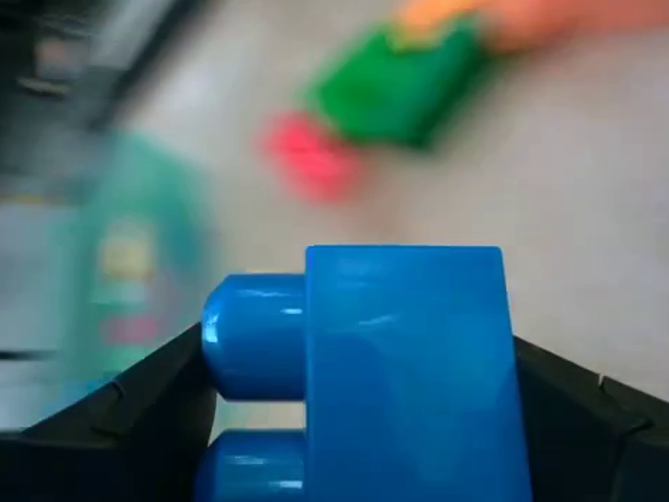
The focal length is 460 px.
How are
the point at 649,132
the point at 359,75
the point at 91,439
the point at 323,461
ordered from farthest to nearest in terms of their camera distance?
1. the point at 359,75
2. the point at 649,132
3. the point at 323,461
4. the point at 91,439

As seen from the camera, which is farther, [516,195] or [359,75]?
[359,75]

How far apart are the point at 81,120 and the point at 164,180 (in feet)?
1.056

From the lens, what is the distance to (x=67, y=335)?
1.325 ft

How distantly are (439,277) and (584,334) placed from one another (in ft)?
0.388

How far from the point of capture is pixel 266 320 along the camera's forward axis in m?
0.086

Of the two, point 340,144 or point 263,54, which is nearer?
point 340,144

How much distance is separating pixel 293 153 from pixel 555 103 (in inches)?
5.47

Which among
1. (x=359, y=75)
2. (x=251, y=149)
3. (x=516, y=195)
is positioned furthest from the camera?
(x=251, y=149)

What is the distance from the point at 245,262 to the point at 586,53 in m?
0.227

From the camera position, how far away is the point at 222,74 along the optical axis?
40.6 cm

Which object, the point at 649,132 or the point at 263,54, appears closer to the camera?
the point at 649,132

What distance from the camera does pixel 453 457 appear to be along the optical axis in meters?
0.078

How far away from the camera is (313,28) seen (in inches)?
13.03

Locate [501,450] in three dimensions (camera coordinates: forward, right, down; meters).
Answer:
(0.079, 0.028, 0.034)

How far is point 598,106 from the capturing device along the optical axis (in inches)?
7.64

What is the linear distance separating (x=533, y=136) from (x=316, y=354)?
169mm

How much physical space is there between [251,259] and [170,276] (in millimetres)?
58

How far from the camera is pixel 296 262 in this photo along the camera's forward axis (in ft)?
0.944

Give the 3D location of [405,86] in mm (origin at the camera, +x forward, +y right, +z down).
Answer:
(223, 33, -78)

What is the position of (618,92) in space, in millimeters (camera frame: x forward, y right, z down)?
(191, 112, -63)

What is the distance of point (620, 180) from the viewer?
7.21 inches

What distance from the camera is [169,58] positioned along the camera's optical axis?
49.6 centimetres
